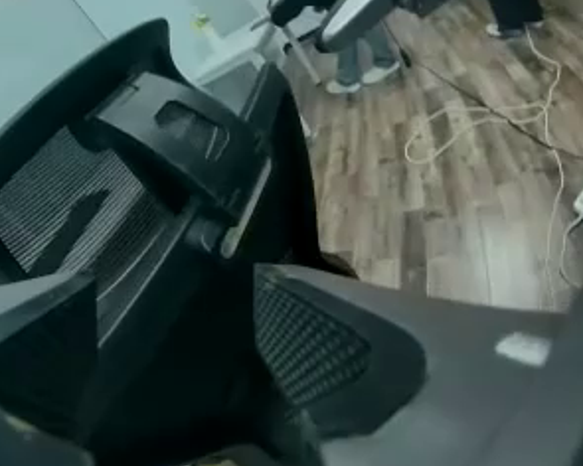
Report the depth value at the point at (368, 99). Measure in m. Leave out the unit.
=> 1.993
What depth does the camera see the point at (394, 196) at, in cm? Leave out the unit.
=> 145.5
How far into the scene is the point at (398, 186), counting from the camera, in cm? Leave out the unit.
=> 147.5
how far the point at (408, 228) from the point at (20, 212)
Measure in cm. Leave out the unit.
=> 134.7
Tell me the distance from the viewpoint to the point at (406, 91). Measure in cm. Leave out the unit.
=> 183.2
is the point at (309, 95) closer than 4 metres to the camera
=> Yes
